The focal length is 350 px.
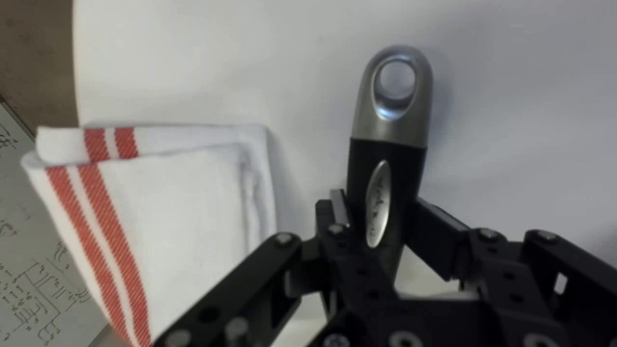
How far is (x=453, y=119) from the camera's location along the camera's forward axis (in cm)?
15.9

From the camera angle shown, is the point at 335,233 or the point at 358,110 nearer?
the point at 335,233

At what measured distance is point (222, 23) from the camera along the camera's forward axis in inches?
6.29

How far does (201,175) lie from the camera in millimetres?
170

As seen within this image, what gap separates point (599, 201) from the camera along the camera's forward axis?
0.164 m

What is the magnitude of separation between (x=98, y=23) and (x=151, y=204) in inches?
3.63

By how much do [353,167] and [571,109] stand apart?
0.305 ft

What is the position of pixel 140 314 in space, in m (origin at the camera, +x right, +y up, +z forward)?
(-0.094, -0.079, 0.198)

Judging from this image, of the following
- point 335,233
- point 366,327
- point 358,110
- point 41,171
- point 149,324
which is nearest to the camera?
point 366,327

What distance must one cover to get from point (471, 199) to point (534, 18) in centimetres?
8.5

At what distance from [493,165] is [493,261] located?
74 millimetres

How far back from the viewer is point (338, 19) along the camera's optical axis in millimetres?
148

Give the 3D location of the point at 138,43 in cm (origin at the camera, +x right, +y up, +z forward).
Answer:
(-8.3, 6.4, 17.4)

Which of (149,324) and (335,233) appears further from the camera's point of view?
(149,324)

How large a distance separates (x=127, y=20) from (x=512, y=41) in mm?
170

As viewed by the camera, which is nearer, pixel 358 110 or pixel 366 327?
pixel 366 327

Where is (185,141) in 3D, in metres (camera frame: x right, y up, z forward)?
(-0.062, 0.016, 0.180)

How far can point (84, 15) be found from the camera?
173mm

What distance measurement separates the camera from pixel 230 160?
0.560 ft

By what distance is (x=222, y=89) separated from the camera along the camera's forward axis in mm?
177

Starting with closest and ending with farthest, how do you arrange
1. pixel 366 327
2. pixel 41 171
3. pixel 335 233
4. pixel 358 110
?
1. pixel 366 327
2. pixel 335 233
3. pixel 358 110
4. pixel 41 171

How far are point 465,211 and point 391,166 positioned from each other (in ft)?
0.219

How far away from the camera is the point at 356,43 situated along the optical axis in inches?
5.95
